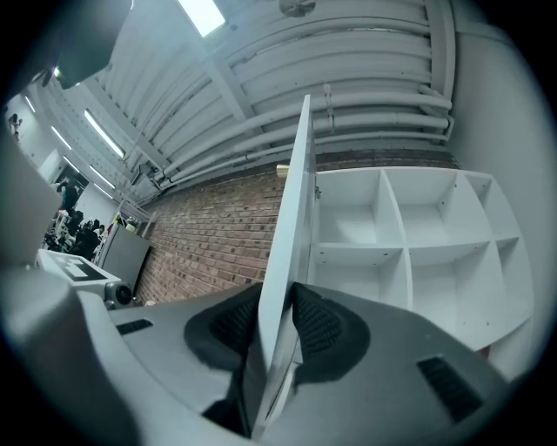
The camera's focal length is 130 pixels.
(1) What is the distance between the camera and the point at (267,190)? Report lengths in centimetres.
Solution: approx. 103.2 centimetres
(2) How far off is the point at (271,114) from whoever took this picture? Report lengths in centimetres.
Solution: approx. 80.7 centimetres
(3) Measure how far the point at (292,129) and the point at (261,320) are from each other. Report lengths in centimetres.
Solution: approx. 112.2 centimetres
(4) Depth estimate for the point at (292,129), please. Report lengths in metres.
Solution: approx. 0.885 metres
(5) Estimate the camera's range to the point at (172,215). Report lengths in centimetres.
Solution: approx. 152.6 centimetres
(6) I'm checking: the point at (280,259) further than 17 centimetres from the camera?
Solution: nope
